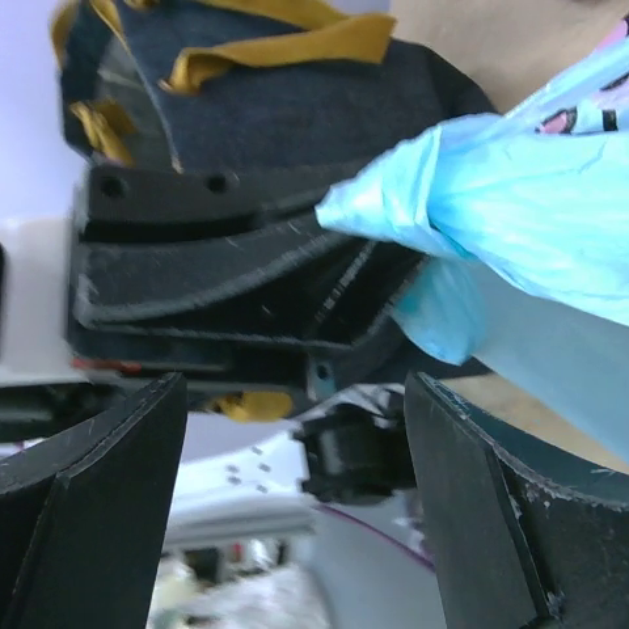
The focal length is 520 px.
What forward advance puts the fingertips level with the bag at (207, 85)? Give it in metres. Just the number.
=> 0.231
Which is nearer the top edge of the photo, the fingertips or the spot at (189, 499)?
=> The fingertips
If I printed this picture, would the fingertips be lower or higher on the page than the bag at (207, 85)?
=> Lower
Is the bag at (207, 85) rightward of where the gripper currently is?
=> No
